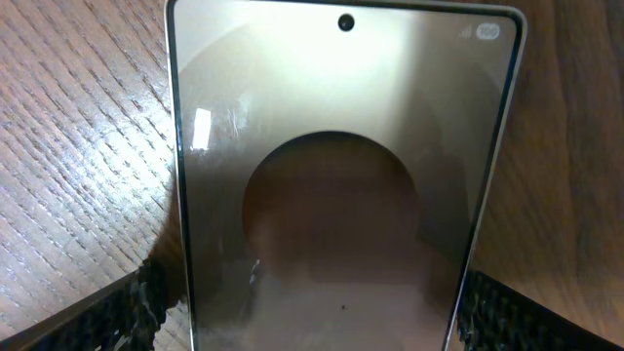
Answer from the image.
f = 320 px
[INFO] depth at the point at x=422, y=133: 0.08 meters.
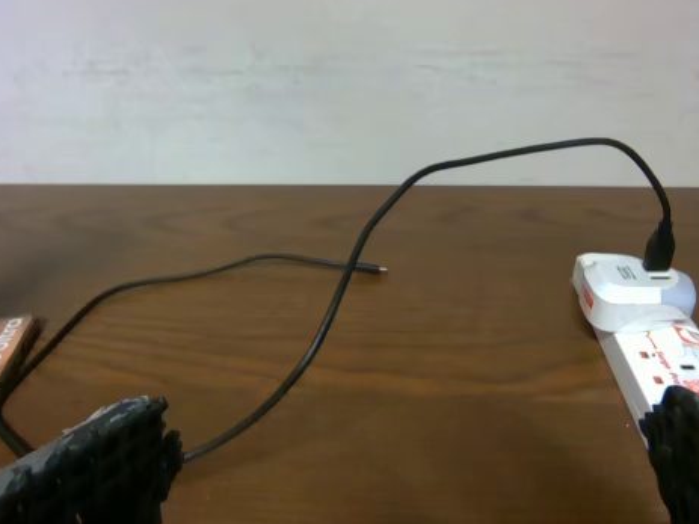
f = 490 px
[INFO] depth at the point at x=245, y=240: 0.51 meters.
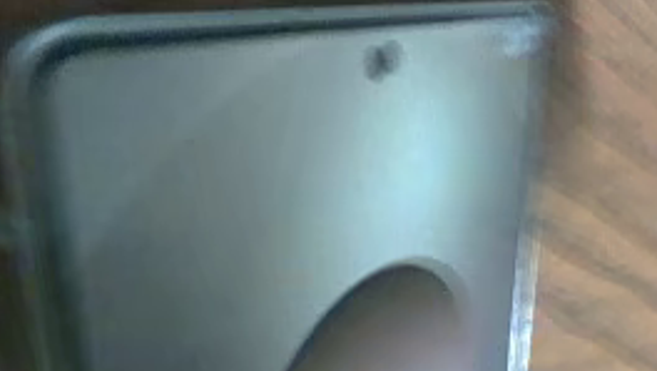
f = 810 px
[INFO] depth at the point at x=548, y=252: 0.14 meters.
